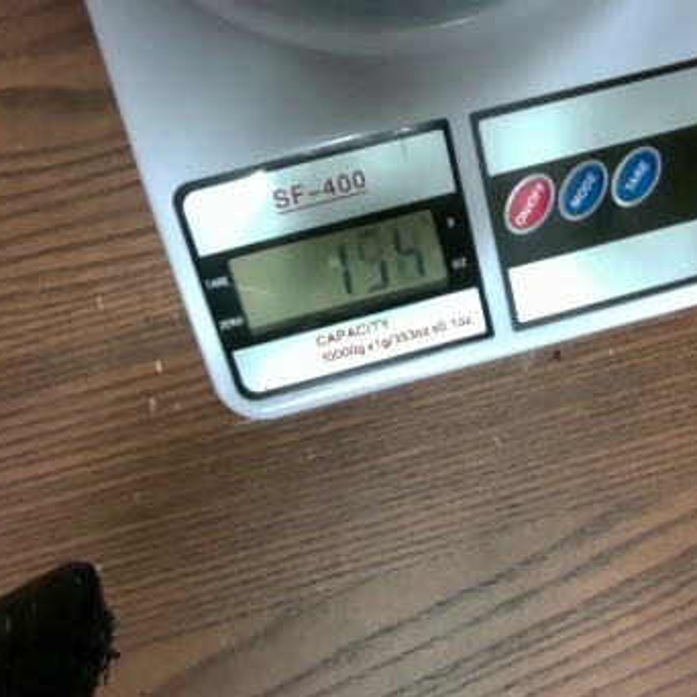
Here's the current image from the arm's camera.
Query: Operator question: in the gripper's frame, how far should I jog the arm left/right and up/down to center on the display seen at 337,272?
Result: It's 2.3 centimeters left and 2.1 centimeters up.
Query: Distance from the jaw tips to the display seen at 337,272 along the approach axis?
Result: That'd be 8.8 centimeters.
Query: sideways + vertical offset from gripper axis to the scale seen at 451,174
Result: You'd move 0.5 centimeters right and 4.4 centimeters up.
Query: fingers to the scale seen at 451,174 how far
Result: Roughly 10.5 centimeters.
